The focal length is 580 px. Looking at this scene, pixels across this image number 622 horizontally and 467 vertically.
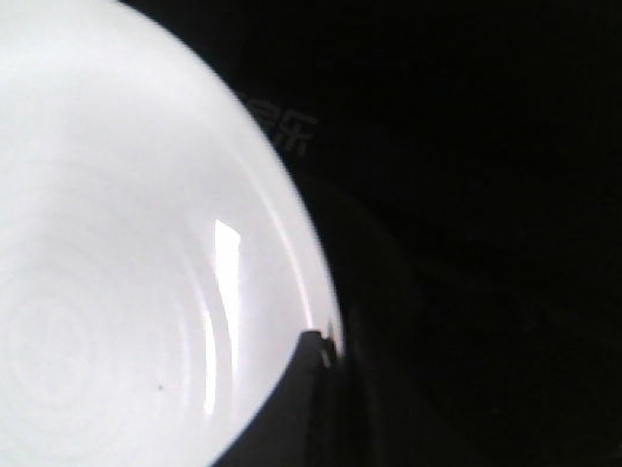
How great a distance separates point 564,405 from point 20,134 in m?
0.169

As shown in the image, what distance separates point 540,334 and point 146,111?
0.133 metres

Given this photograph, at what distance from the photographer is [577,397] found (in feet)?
0.575

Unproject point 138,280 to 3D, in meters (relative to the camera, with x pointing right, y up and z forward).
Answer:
(-0.040, -0.011, 0.137)

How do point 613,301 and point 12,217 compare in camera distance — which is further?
point 613,301

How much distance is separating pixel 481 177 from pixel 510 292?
1.53 inches

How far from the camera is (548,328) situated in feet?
0.591

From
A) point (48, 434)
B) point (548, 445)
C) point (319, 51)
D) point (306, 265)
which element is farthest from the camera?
point (319, 51)

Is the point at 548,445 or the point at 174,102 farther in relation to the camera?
the point at 548,445

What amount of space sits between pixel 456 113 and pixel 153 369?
127 mm

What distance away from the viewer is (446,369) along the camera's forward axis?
0.186 metres

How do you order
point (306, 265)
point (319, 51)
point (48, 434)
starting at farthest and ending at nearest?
1. point (319, 51)
2. point (48, 434)
3. point (306, 265)

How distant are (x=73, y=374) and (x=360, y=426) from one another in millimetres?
86

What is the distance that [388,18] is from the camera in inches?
8.00

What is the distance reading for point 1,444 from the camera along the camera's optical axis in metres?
0.147

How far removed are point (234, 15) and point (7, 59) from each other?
99mm

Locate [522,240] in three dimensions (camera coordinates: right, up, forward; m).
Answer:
(0.068, -0.002, 0.186)

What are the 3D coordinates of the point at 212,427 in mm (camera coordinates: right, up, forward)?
(-22, -44, 133)

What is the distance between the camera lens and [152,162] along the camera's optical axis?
13.7 cm

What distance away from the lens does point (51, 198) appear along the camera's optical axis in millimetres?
143

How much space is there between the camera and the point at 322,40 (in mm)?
209

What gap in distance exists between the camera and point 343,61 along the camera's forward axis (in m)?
0.206

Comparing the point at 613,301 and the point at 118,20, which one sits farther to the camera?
the point at 613,301
